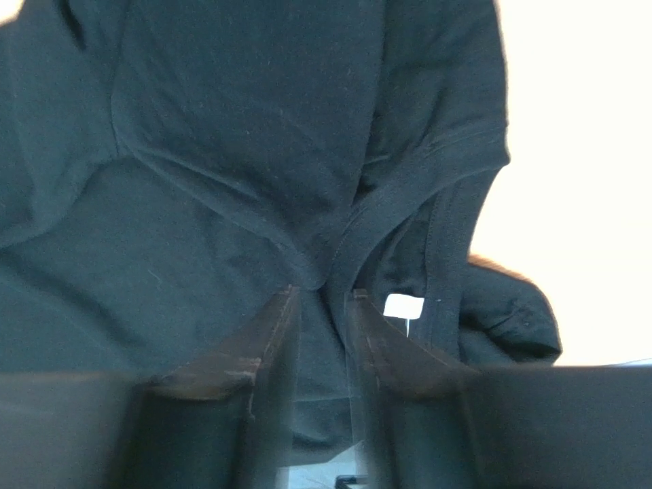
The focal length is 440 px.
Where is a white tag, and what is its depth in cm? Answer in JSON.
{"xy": [404, 306], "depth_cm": 25.3}
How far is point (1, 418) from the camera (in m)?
0.032
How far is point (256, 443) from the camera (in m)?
0.082
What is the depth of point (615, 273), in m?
0.263
